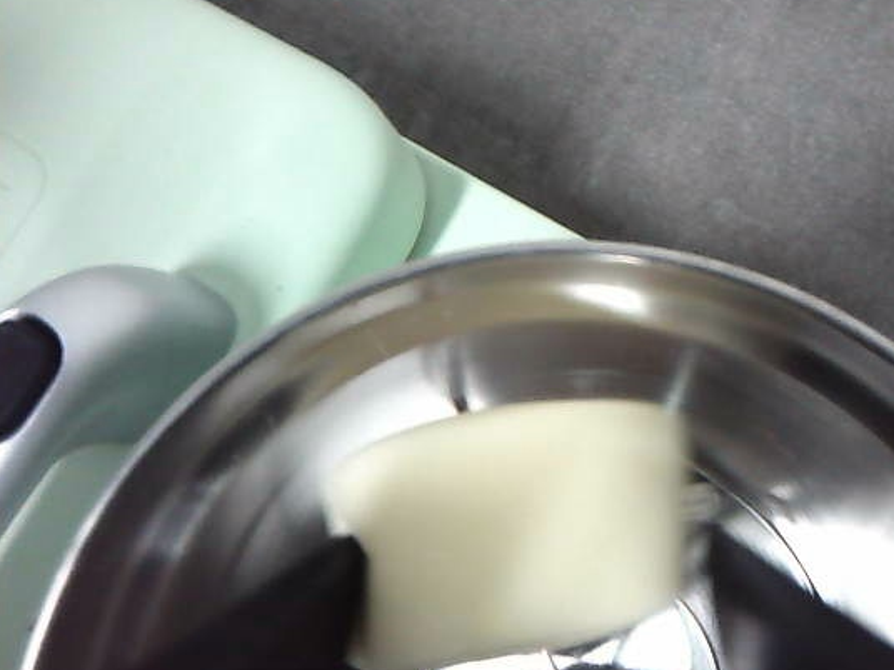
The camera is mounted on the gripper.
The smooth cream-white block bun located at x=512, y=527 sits 0.006 meters from the gripper's fingertips.
